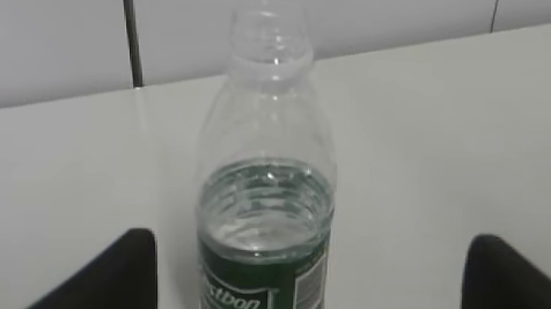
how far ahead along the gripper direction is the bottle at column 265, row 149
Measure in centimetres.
9.1 centimetres
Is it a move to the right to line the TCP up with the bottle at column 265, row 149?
nope
